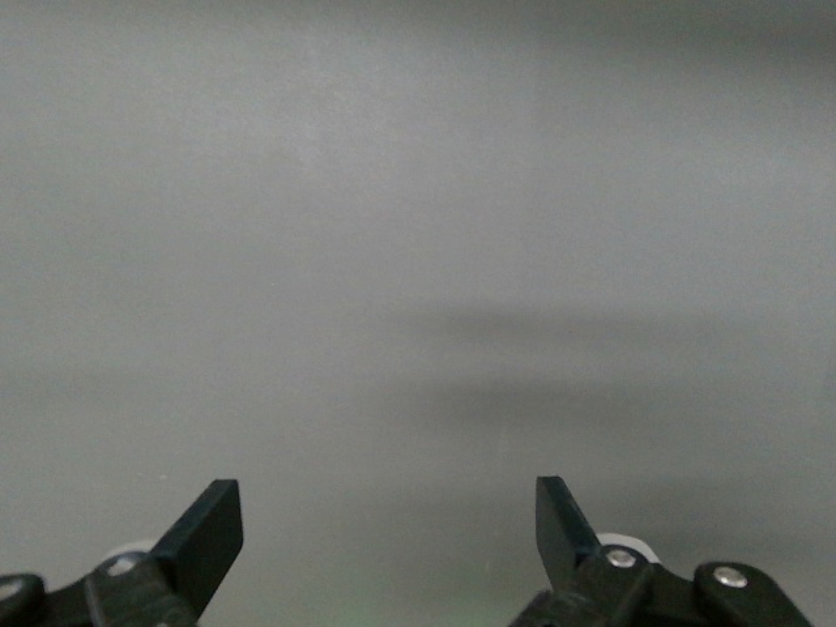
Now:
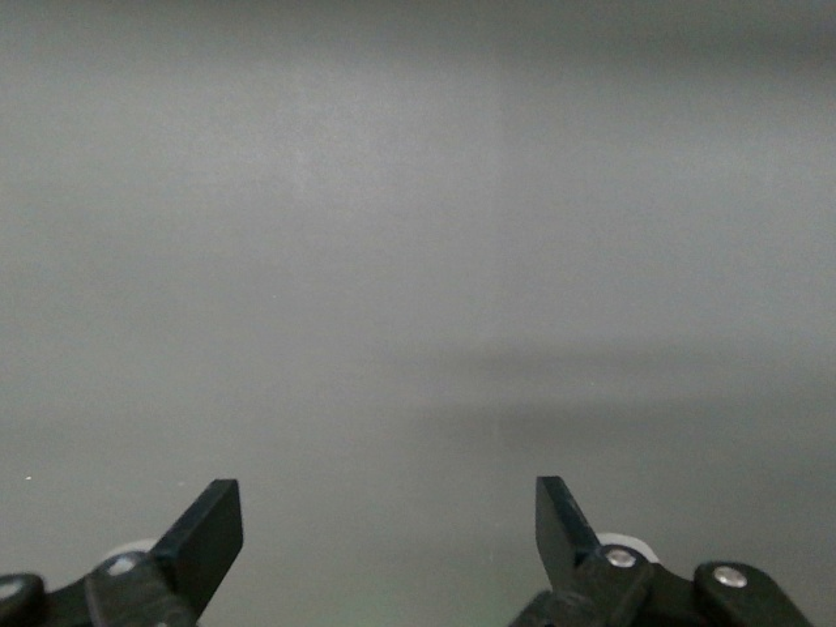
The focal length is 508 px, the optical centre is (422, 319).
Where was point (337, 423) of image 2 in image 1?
[335, 422]
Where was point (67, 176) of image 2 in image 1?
[41, 136]
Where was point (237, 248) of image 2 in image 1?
[233, 229]
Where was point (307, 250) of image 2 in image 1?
[311, 235]
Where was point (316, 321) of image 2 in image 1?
[318, 314]
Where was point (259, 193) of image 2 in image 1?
[260, 169]
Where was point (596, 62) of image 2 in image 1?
[645, 45]
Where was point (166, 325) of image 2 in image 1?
[152, 309]
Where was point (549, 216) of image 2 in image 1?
[578, 214]
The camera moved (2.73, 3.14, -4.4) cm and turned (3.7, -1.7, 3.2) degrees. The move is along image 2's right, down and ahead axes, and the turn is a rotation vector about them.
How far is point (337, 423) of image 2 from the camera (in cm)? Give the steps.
Same point in image 1: (335, 422)
Lens distortion: small
Corrected for the turn = (335, 422) rotated by (-3.7, 1.7, -3.2) degrees = (356, 460)
Shift in y = 460 − 423 = 37 px
Pixels from centre = 460 − 319 = 141 px
Depth = (focal length × move down − pixels from centre × move ahead) ÷ shift = (508 × 3.14 − 141 × (-4.4)) ÷ 37 = (1595.12 − (-620.4)) ÷ 37 = 2215.52 ÷ 37 = 59.9 cm
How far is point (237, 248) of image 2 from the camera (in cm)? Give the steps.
Same point in image 1: (233, 229)
Lens distortion: small
Corrected for the turn = (233, 229) rotated by (-3.7, 1.7, -3.2) degrees = (248, 273)
Shift in y = 273 − 248 = 25 px
Pixels from centre = 273 − 319 = -46 px
Depth = (focal length × move down − pixels from centre × move ahead) ÷ shift = (508 × 3.14 − (-46) × (-4.4)) ÷ 25 = (1595.12 − 202.4) ÷ 25 = 1392.72 ÷ 25 = 55.7 cm
